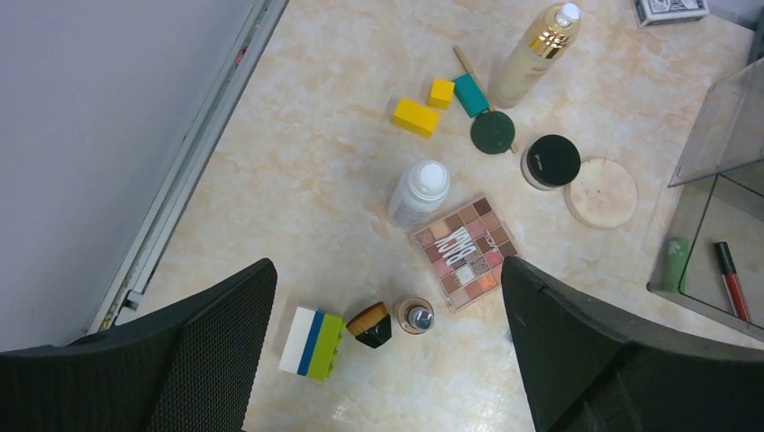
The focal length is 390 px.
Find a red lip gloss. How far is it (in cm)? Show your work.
Location: (720, 247)
Edges: (719, 242), (744, 321)
Size in pixels = sqrt((744 - 719)^2 + (321 - 242)^2) = 83 px
True size ≈ 9.5 cm
Distance = focal length * true size / size in pixels = 390 * 9.5 / 83 = 44.6 cm
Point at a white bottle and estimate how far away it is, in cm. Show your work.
Location: (420, 193)
Edges: (401, 176), (434, 209)
Size in pixels = sqrt((434 - 401)^2 + (209 - 176)^2) = 47 px
True size ≈ 4.0 cm
Distance = focal length * true size / size in pixels = 390 * 4.0 / 47 = 33.2 cm
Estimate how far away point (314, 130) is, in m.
0.460
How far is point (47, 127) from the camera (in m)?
0.303
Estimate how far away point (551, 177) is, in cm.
44.6
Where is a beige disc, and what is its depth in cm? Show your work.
Location: (600, 193)
Edges: (577, 177), (632, 216)
Size in pixels = sqrt((632 - 577)^2 + (216 - 177)^2) = 67 px
True size ≈ 8.1 cm
Distance = focal length * true size / size in pixels = 390 * 8.1 / 67 = 47.1 cm
